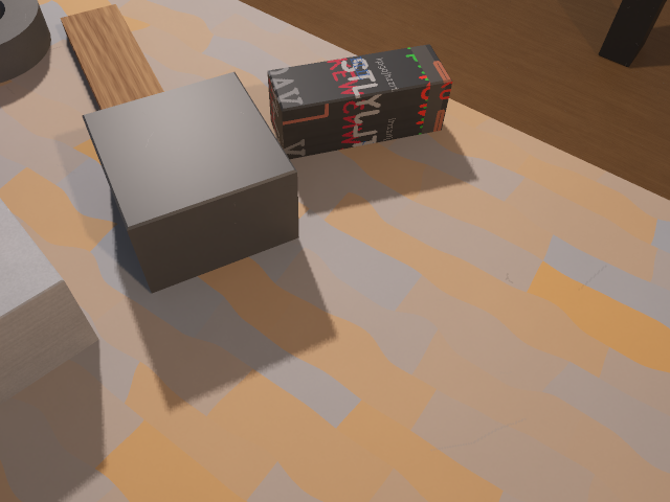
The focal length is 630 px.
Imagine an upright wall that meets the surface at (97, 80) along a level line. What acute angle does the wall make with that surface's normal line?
0°

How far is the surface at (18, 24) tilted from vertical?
90°

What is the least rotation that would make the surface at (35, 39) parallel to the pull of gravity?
0°

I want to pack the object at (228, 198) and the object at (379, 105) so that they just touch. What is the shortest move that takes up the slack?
1.2cm

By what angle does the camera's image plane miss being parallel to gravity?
54°

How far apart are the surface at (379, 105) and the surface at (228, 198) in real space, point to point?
8.9cm

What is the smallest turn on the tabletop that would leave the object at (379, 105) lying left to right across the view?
16°

